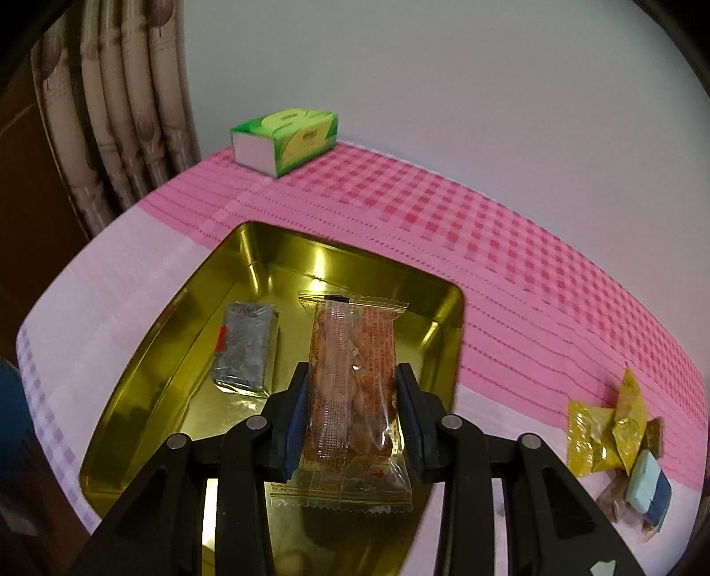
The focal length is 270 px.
Need the farther of point (390, 125) and point (283, 205) from the camera. Point (390, 125)
Compute the depth of point (153, 237) in camera coordinates. About 24 cm
Could you estimate how far point (412, 343) is from the camera? About 20 cm
